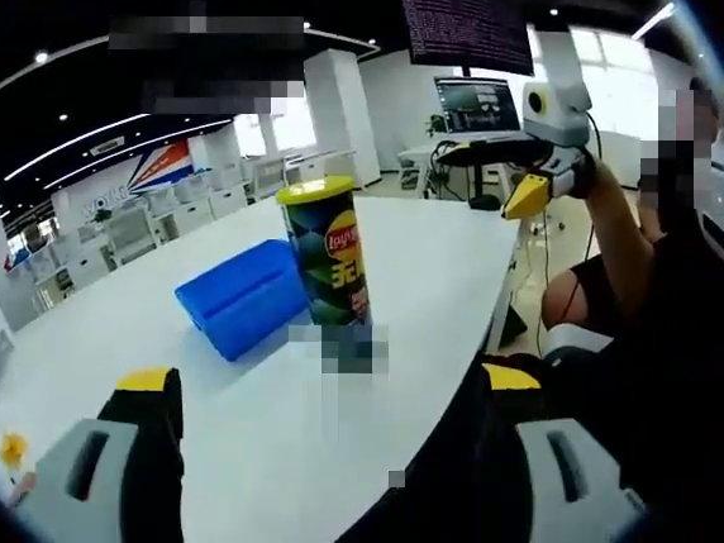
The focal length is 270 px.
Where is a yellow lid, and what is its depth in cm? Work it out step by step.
Pixel: (309, 191)
Edges: (278, 198), (352, 182)
Span in the image = sqrt((352 - 278)^2 + (198 - 182)^2) = 76 px
Actual span ≈ 6.3 cm
Distance from the camera = focal length * actual span / span in the image = 270 * 6.3 / 76 = 22.4 cm
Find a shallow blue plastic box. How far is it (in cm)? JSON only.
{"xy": [249, 276], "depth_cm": 50.1}
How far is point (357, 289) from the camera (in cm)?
25.3
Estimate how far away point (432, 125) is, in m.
2.55
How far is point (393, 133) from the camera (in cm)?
486.4
